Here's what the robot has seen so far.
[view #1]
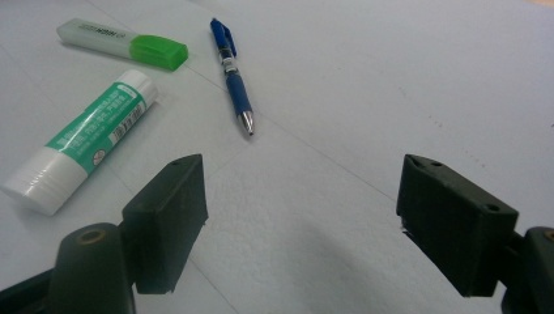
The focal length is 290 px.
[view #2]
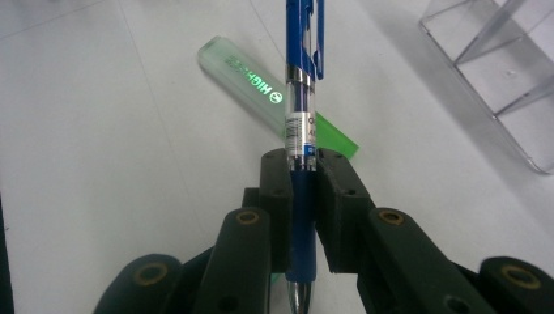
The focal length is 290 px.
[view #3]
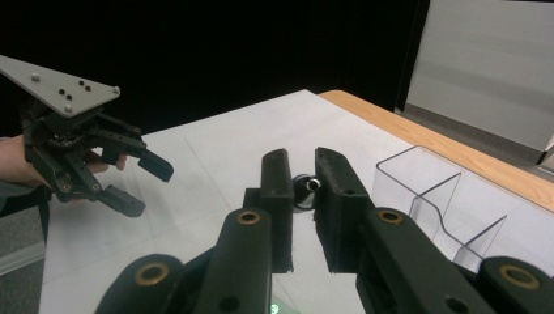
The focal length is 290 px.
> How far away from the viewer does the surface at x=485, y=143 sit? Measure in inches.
60.3 in
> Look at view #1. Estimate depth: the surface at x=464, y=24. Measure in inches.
10.5 in
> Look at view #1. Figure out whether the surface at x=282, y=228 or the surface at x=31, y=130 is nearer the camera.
the surface at x=282, y=228
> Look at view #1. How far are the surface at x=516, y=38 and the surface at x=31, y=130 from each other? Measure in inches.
15.5 in
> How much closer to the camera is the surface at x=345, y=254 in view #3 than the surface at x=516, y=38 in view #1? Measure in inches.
6.8 in
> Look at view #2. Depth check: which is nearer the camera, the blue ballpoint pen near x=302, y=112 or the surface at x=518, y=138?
the blue ballpoint pen near x=302, y=112
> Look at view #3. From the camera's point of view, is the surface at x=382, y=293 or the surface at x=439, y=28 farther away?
the surface at x=439, y=28
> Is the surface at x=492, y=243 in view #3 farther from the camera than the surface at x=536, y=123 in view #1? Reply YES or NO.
YES
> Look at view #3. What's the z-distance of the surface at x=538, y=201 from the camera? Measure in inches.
14.1 in
